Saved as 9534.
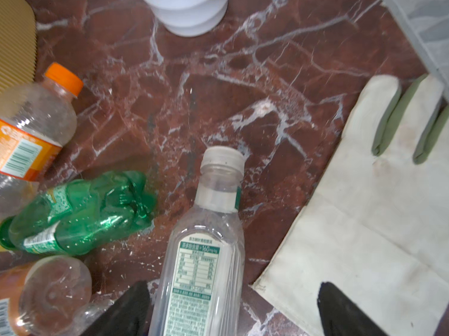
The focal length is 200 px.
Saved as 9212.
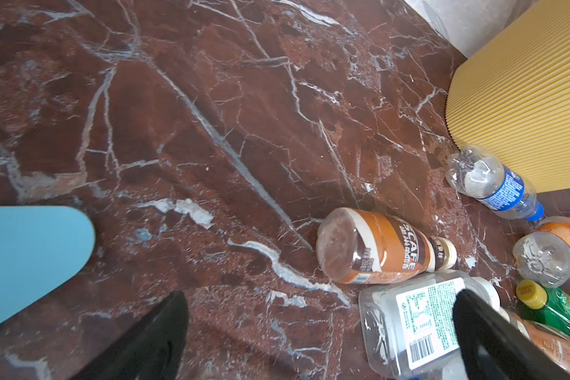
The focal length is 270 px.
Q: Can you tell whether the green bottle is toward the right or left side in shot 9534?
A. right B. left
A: B
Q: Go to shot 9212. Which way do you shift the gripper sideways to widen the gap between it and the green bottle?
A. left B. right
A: A
